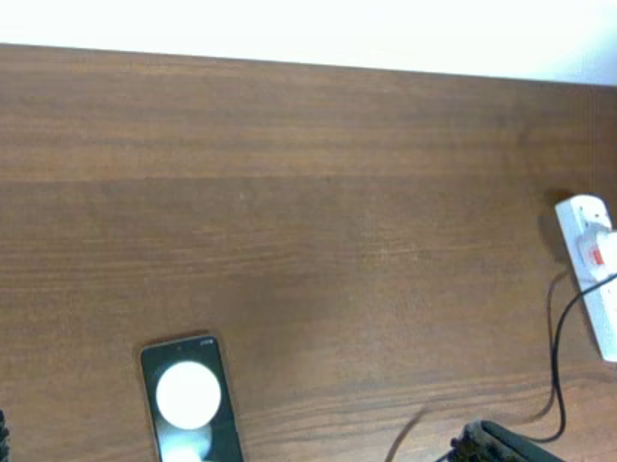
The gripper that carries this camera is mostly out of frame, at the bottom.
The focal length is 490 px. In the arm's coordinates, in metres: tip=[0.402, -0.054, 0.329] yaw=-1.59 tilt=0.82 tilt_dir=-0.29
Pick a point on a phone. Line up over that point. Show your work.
Phone: at (185, 377)
Spot straight below the gripper: (124, 438)
Error right in the picture ≈ 0.048 m
Error up in the picture ≈ 0.051 m
Picture right, in the arm's axes = (cos(yaw), sin(yaw)) = (cos(-1.59), sin(-1.59)) = (-0.019, -1.000)
Picture up, in the arm's axes = (-sin(yaw), cos(yaw)) = (1.000, -0.019)
Move = error right · picture right + error up · picture up = 0.048 · (-0.019, -1.000) + 0.051 · (1.000, -0.019) = (0.050, -0.049) m
New position = tip + move = (0.402, -0.054) + (0.050, -0.049) = (0.452, -0.103) m
Distance to move = √(0.050² + (-0.049)²) = 0.070 m
Lined up before moving (within 0.02 m)? 0.070 ≥ 0.02, so no
